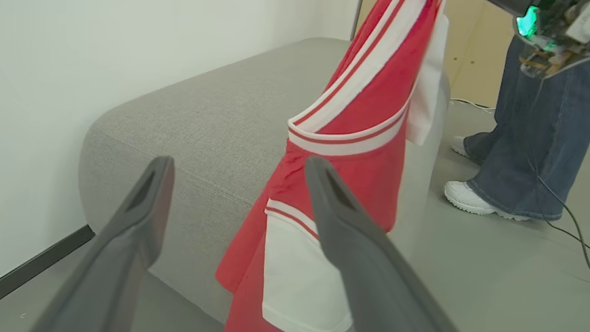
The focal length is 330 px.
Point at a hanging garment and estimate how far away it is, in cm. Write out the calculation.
Location: (356, 155)
Opposite edges: (288, 127), (401, 177)
Size in pixels = √((401 − 288)² + (177 − 127)²) = 124 px
Real size ≈ 9.6 cm
Depth = focal length × real size ÷ size in pixels = 330 × 9.6 ÷ 124 = 25.5 cm
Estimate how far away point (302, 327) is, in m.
0.30
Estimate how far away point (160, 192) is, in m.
0.09
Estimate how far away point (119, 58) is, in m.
0.67
